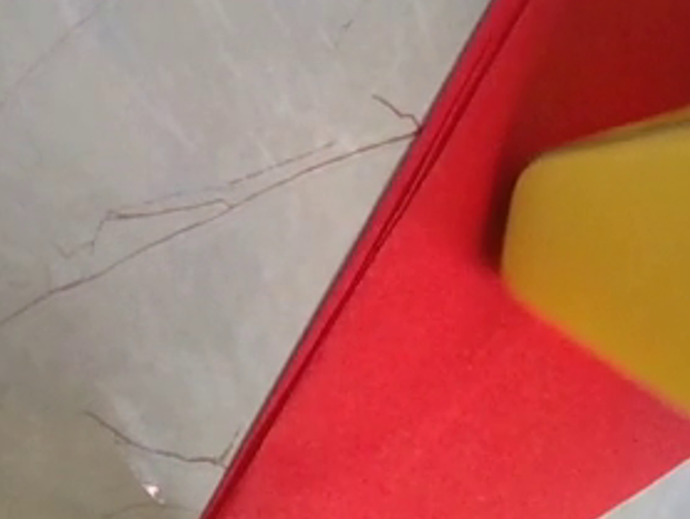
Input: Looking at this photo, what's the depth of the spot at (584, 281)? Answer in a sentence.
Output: Seen from the camera, the spot at (584, 281) lies at a depth of 10.4 cm.
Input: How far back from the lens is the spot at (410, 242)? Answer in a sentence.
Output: The camera sees the spot at (410, 242) at a depth of 10.5 cm.
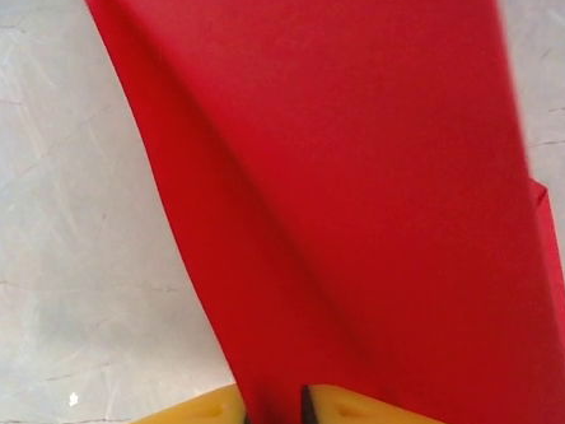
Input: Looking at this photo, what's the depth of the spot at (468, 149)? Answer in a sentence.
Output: Seen from the camera, the spot at (468, 149) lies at a depth of 10.2 cm.
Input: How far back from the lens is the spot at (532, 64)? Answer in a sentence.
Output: The camera sees the spot at (532, 64) at a depth of 10.0 cm.
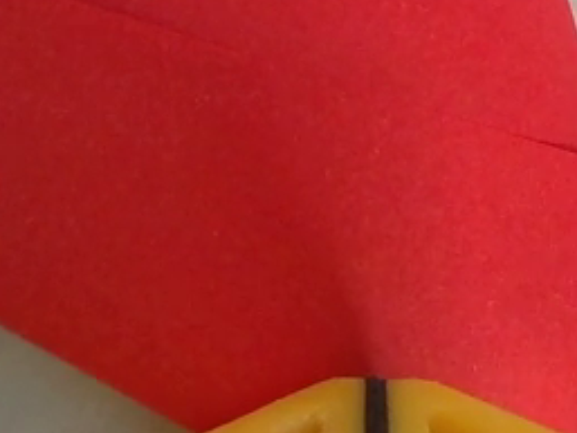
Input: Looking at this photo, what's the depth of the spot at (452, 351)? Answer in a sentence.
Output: Seen from the camera, the spot at (452, 351) lies at a depth of 10.0 cm.
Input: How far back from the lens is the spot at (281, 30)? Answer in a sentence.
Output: The camera sees the spot at (281, 30) at a depth of 7.9 cm.
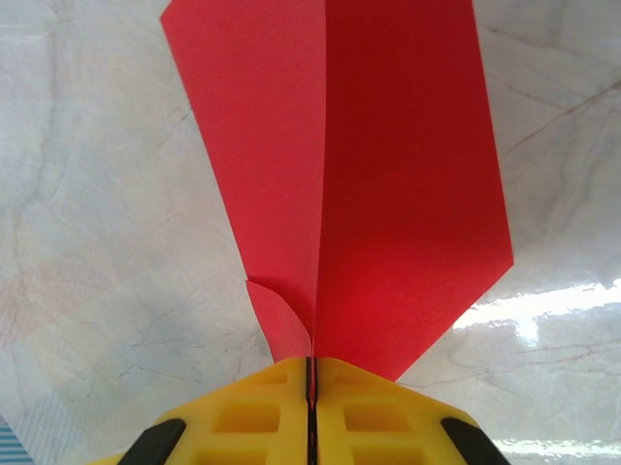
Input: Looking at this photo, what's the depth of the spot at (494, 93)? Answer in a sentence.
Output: Seen from the camera, the spot at (494, 93) lies at a depth of 9.2 cm.
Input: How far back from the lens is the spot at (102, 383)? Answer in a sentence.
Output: The camera sees the spot at (102, 383) at a depth of 27.4 cm.
